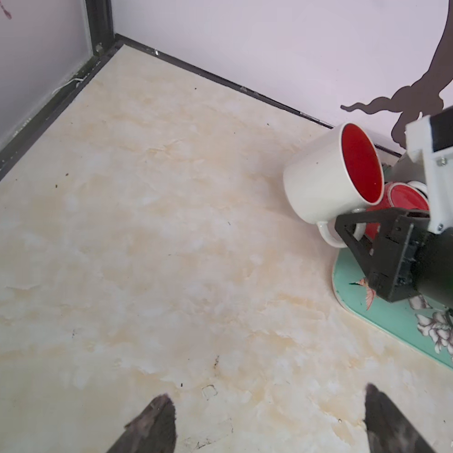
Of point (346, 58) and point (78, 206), point (78, 206) is lower.
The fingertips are 23.4 centimeters off the table.
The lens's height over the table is 33.7 centimeters.
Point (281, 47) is 7.0 centimeters above the table.
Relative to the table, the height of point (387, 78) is 8.9 centimeters.
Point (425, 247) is 17.3 centimeters above the table.
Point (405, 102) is 6.4 centimeters above the table.
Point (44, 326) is 0.0 centimeters above the table.
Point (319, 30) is 11.5 centimeters above the table.
